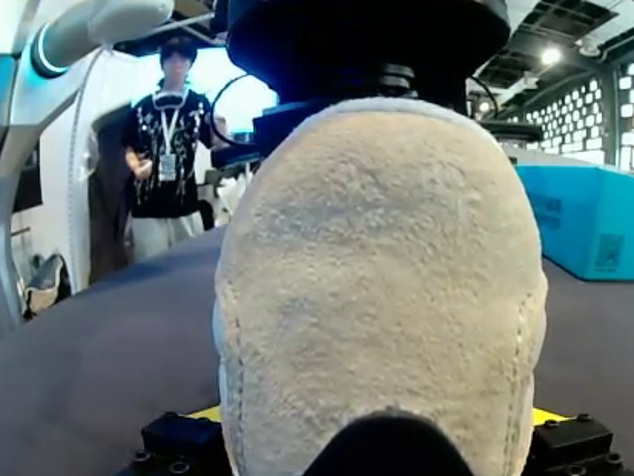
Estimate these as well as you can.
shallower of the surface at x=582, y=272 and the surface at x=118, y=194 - The surface at x=582, y=272.
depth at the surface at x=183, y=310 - 274 mm.
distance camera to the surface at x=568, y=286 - 273 mm.
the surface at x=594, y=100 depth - 4228 mm.
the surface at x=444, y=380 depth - 48 mm.
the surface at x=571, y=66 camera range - 4353 mm.
